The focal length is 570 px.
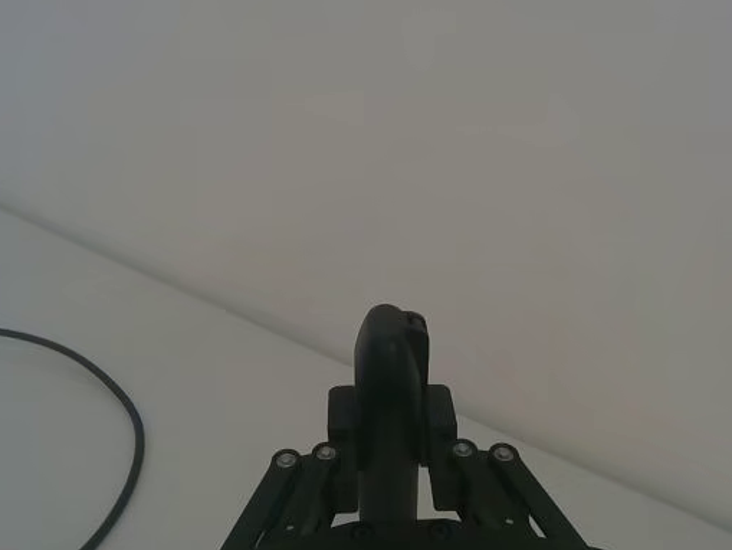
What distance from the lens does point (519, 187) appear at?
1.019 ft

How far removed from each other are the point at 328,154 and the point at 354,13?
8.2cm

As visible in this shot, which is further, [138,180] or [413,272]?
[138,180]

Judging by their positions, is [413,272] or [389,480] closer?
[389,480]

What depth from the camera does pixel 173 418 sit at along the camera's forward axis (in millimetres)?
326

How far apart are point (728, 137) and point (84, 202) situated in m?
0.466

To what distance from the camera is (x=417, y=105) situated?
0.317m

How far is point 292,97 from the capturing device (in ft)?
1.141

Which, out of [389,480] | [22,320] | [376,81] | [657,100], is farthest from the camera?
[22,320]

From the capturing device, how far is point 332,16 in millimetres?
318

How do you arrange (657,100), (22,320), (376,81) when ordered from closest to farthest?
(657,100)
(376,81)
(22,320)

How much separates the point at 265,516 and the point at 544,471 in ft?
0.886

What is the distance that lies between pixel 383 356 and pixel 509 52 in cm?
20.3

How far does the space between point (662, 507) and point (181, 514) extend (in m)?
0.274

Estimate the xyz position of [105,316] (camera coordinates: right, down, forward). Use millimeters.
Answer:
(-188, 30, 405)

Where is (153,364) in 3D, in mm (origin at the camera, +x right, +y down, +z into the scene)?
(-138, 58, 365)

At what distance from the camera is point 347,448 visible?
0.488ft

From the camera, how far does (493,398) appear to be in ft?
1.226

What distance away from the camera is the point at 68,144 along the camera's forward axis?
461 millimetres

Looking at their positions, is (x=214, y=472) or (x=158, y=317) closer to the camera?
(x=214, y=472)

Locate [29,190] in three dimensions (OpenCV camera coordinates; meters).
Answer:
(-0.307, -0.077, 0.513)

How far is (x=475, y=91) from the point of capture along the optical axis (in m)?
0.301

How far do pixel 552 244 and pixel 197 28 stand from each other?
0.838 feet
